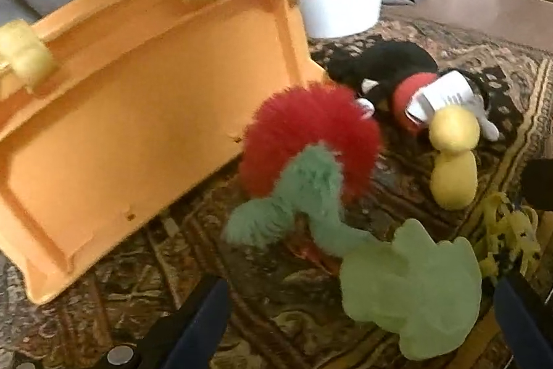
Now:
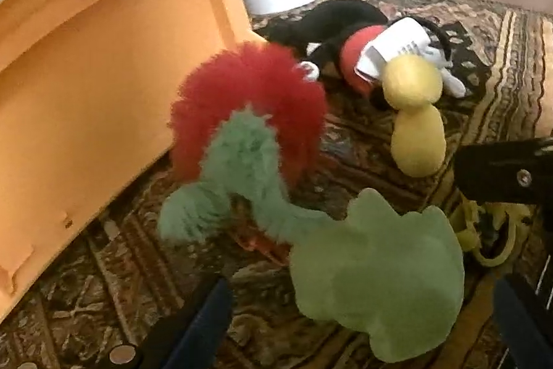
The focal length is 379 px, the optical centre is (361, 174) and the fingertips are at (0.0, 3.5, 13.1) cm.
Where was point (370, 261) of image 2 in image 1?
[407, 277]
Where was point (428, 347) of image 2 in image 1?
[448, 350]
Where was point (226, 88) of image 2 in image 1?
[298, 121]
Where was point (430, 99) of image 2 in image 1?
[468, 147]
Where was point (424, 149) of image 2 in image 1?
[458, 187]
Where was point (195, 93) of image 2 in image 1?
[269, 121]
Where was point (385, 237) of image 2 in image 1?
[421, 258]
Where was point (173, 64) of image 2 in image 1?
[241, 86]
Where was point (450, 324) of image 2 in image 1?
[465, 333]
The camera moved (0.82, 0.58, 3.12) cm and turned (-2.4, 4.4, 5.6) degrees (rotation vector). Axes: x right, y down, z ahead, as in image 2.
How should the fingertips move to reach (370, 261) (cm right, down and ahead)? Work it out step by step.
In image 1: (407, 277)
Lens distortion: too large to triangulate
Depth ≈ 11.2 cm
Right of the camera = (x - centre x) · depth / focal length = (370 - 361) · 11.2 / 379 = 0.3 cm
Down from the camera = (y - centre y) · depth / focal length = (261 - 174) · 11.2 / 379 = 2.6 cm
Offset = (right, down, depth) - fingertips = (0.3, 2.6, 11.2) - (0.0, 3.5, 13.1) = (0.3, -0.9, -1.9) cm
If I closed now, would that point be between the fingertips? maybe
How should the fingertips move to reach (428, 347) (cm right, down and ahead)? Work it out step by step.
In image 1: (448, 350)
Lens distortion: too large to triangulate
Depth ≈ 11.4 cm
Right of the camera ≈ 2.2 cm
Down from the camera ≈ 5.7 cm
Offset = (right, down, depth) - fingertips = (2.2, 5.7, 11.4) - (0.0, 3.5, 13.1) = (2.2, 2.2, -1.7) cm
If I closed now, would that point be between the fingertips? maybe
